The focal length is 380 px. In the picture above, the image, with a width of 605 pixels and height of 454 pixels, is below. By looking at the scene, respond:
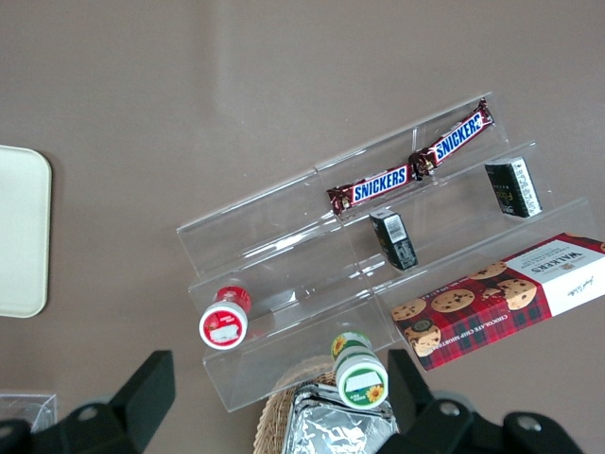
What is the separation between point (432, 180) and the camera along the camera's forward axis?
0.546 m

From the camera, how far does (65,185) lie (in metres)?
0.558

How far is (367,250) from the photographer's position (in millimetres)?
599

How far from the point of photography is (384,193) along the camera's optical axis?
0.530 meters

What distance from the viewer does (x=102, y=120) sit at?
1.803 feet

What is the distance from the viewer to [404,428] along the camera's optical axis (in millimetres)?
114

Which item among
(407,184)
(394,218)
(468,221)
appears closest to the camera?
(394,218)

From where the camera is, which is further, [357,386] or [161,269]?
[161,269]

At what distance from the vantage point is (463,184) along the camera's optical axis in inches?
23.42

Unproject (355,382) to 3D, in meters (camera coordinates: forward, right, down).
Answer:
(0.341, 0.043, 0.144)

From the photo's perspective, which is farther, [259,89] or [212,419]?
[212,419]

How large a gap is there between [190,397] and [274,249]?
0.929ft

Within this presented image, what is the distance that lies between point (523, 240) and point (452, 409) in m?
0.470

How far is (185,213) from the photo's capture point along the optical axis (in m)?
0.571

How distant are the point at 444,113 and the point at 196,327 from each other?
1.678ft

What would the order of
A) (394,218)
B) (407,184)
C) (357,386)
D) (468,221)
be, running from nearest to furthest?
(357,386), (394,218), (407,184), (468,221)

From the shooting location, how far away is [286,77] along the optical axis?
1.820ft

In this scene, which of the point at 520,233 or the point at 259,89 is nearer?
the point at 520,233

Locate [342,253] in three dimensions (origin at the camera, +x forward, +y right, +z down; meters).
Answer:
(0.597, 0.054, 0.046)

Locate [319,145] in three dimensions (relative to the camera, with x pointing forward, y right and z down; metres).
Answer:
(0.571, 0.018, -0.120)

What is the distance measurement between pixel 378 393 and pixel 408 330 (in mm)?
76

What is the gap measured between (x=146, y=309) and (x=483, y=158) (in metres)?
0.572

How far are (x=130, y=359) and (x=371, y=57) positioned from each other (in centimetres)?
59.7
